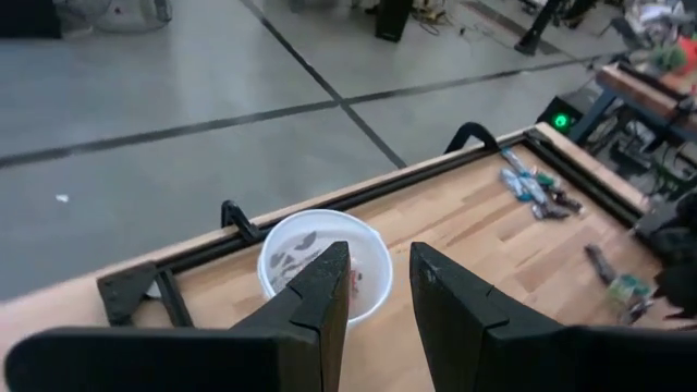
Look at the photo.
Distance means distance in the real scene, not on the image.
[request] Based on this photo, what's the distance between the spot at pixel (149,224) and the spot at pixel (661,19)? No need to be exact.
[reply] 497 cm
[request] Along the viewing direction, how far away is the spot at pixel (488,113)? No need to be exact.
[reply] 290 cm
[request] Please compare the spot at pixel (45,178) and the spot at pixel (588,156) and say which is nearer to the camera.
[reply] the spot at pixel (588,156)
[request] Figure out the depth difference between the spot at pixel (661,19) and the closer spot at pixel (149,224)
No need to be exact.
[reply] 214 cm
[request] Along the viewing direction, how far away is the spot at pixel (450,122)? No need to be exact.
[reply] 266 cm
[request] I want to know how far the spot at pixel (353,366) is from the camera. No need to be exact.
[reply] 43 cm
